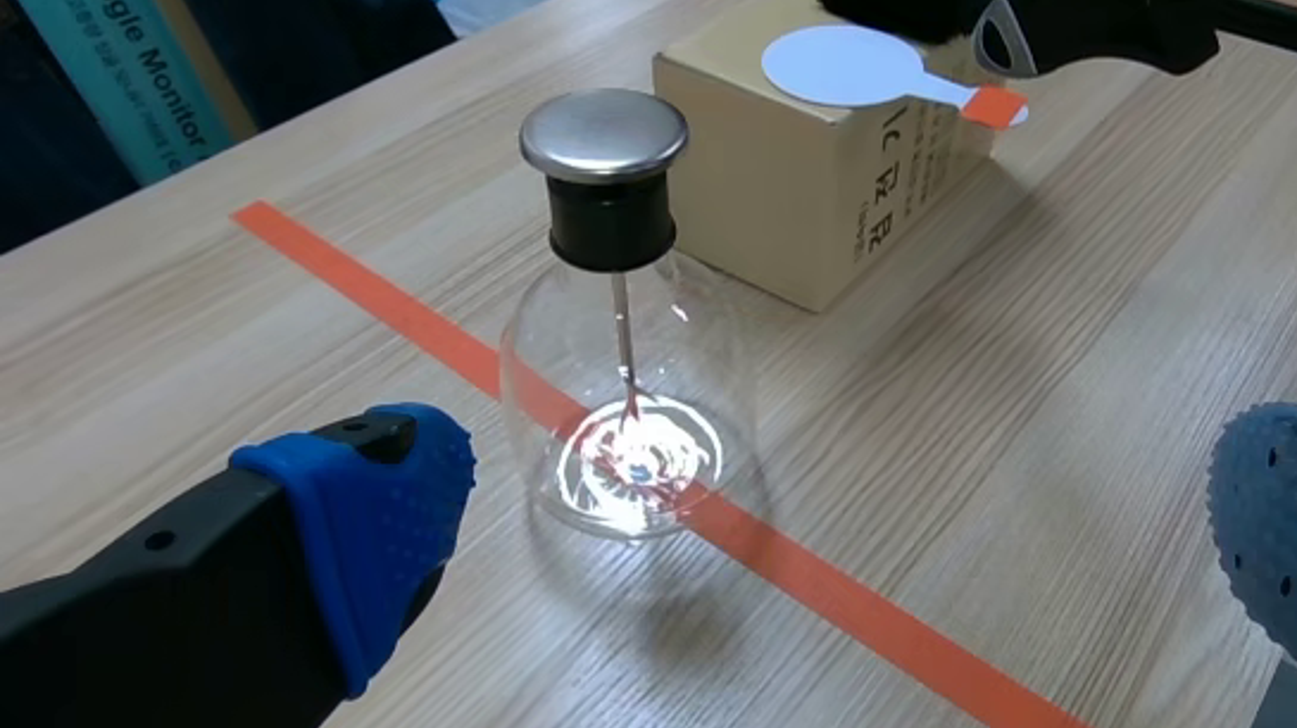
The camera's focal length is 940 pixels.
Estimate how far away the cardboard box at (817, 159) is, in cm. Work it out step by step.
True span ≈ 13.5 cm
Edges: (735, 9), (875, 264)
Apparent span = sqrt((875 - 735)^2 + (264 - 9)^2) = 291 px
Distance from the camera = focal length * true span / apparent span = 940 * 13.5 / 291 = 43.6 cm
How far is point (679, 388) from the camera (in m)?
0.320
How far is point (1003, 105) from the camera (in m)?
0.382
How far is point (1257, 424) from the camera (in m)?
0.099
